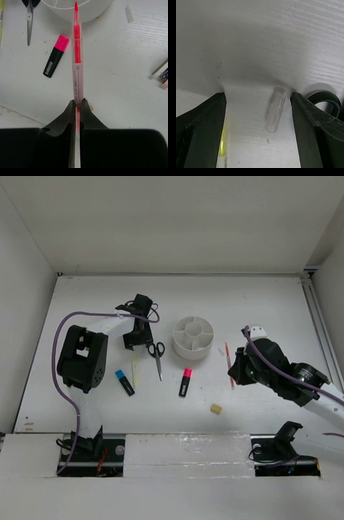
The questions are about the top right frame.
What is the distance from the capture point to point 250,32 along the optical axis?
12.3cm

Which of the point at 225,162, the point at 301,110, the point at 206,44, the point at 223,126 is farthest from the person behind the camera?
the point at 225,162

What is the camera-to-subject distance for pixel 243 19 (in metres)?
0.12

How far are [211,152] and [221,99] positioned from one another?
0.04 meters

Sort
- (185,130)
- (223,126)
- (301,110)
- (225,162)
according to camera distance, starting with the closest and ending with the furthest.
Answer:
(185,130) → (301,110) → (223,126) → (225,162)

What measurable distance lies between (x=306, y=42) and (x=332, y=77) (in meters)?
0.03

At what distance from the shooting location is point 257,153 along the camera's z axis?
186 millimetres

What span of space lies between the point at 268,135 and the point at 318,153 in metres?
0.10

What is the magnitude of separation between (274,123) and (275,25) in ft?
0.26

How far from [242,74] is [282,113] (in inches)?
1.79

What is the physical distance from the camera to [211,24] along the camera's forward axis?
121 millimetres

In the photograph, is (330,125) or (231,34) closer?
(330,125)

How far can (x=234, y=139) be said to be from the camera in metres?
0.18

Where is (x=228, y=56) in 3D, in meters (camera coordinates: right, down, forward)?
(-0.021, -0.018, 0.132)

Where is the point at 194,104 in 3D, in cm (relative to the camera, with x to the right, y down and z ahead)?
(-5.0, 1.6, 15.7)

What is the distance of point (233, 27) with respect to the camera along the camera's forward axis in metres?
0.12

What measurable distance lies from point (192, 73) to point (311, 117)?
0.287ft

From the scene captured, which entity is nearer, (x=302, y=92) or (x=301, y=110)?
(x=301, y=110)

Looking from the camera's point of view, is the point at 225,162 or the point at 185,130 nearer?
the point at 185,130

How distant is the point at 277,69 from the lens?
137 mm

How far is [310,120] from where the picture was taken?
9.1 cm

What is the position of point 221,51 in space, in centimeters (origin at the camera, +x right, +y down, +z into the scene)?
(-2.5, -2.1, 13.1)

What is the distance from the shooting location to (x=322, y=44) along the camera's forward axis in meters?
0.12
